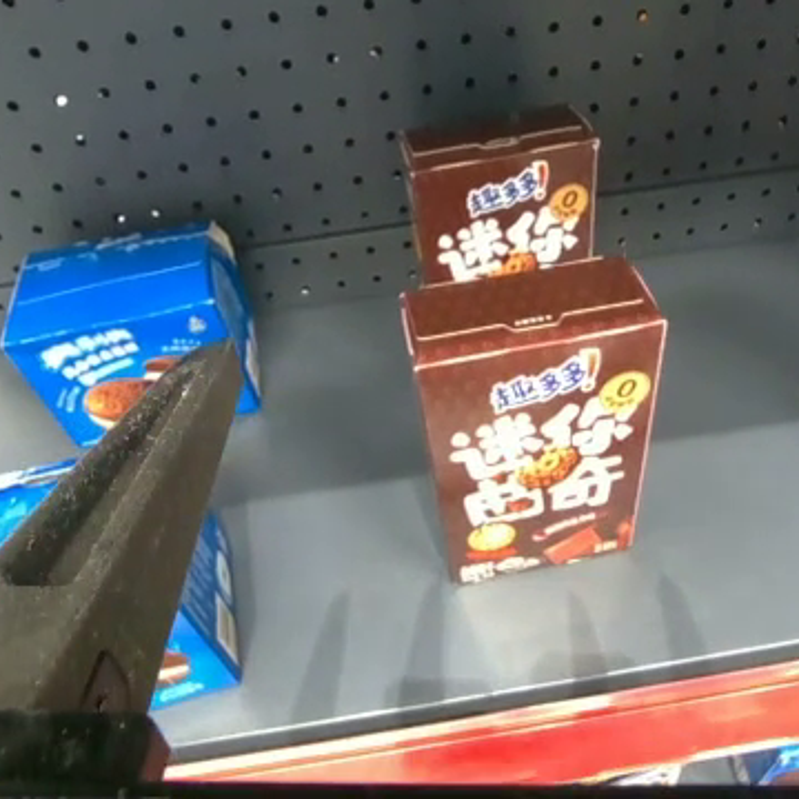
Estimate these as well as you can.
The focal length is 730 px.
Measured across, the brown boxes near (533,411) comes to 9.6 cm.
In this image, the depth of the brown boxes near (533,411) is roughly 29.5 cm.
